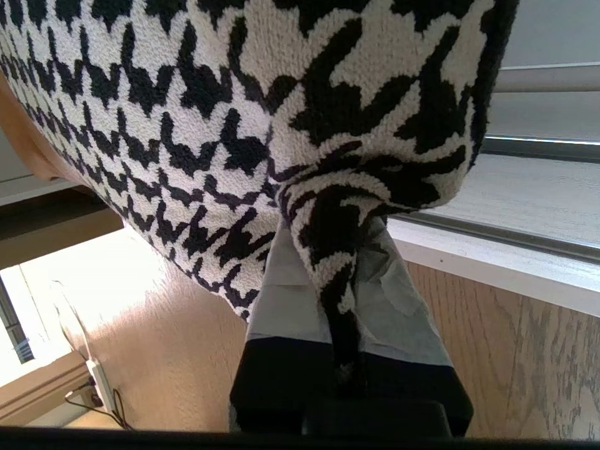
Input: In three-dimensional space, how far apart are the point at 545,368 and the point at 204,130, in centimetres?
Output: approx. 25.9 cm
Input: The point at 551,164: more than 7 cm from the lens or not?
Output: yes
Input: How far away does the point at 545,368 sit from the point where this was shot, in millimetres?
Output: approx. 256 mm
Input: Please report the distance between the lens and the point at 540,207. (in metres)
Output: approx. 0.166 m
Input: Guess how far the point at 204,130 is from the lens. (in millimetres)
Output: approx. 115 mm
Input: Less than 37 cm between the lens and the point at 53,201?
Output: no
